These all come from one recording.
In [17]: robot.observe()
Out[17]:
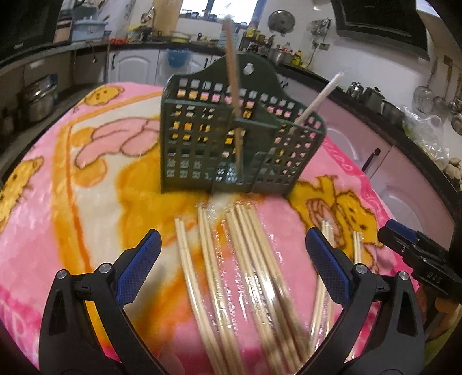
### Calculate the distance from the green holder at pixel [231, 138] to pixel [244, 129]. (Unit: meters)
0.021

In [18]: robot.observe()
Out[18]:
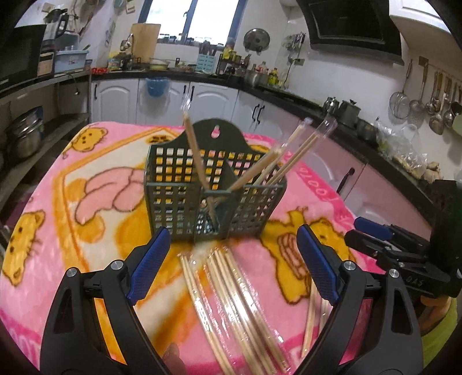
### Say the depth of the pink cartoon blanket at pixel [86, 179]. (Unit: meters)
0.288

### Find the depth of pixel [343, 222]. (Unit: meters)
0.367

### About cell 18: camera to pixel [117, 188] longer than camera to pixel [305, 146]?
Yep.

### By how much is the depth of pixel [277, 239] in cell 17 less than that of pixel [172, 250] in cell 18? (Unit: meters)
0.041

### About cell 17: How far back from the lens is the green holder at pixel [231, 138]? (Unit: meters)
0.183

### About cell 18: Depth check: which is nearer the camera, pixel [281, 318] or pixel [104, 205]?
pixel [281, 318]

